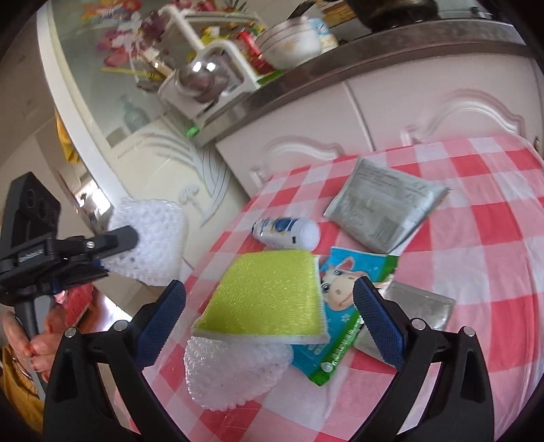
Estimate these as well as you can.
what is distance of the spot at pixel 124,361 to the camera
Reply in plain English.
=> It's roughly 44 mm from the lens.
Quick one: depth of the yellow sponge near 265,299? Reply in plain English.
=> The depth is 144 mm.
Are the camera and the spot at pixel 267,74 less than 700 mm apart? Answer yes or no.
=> yes
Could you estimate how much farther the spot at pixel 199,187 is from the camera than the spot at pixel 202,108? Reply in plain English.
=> That's about 193 mm.
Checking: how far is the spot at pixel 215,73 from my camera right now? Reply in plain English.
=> About 359 mm from the camera.
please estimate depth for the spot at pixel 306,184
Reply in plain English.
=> 385 mm or so.
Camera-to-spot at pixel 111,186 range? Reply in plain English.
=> Roughly 399 mm from the viewpoint.
